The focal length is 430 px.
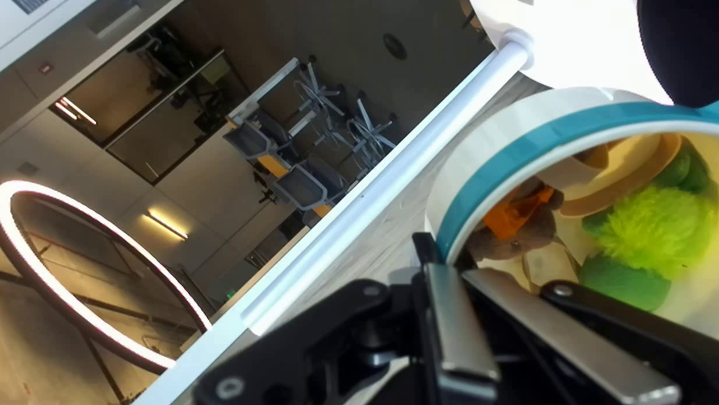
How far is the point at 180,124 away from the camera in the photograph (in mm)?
6343

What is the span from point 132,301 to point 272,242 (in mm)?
2617

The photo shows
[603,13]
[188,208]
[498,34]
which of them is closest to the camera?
[603,13]

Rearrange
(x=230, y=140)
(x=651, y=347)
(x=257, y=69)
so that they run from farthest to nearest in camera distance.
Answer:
(x=257, y=69), (x=230, y=140), (x=651, y=347)

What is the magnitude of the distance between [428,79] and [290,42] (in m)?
2.060

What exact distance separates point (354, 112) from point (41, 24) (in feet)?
9.519

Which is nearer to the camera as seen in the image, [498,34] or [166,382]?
[498,34]

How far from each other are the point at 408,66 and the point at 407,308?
126.57 inches

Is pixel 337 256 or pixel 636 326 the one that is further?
pixel 337 256

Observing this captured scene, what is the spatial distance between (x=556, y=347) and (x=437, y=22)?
8.839 ft

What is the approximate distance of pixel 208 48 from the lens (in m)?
6.425

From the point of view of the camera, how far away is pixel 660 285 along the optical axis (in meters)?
0.179

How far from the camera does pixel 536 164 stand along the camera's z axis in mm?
124

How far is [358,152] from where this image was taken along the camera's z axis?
4722 mm

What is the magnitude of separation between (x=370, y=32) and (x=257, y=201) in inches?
177.58

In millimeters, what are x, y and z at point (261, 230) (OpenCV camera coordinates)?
(-1665, 471, 7270)

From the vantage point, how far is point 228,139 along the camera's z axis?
13.667 ft

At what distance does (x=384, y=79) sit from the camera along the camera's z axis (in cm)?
363.0

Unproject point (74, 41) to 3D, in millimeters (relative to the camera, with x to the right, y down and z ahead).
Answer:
(-3392, -1923, 5091)

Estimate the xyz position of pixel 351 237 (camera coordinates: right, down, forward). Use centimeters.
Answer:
(-0.7, 3.0, 36.4)

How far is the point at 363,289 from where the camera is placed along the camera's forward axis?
4.55 inches

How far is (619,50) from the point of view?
0.315 metres

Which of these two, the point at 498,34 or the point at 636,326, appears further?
the point at 498,34
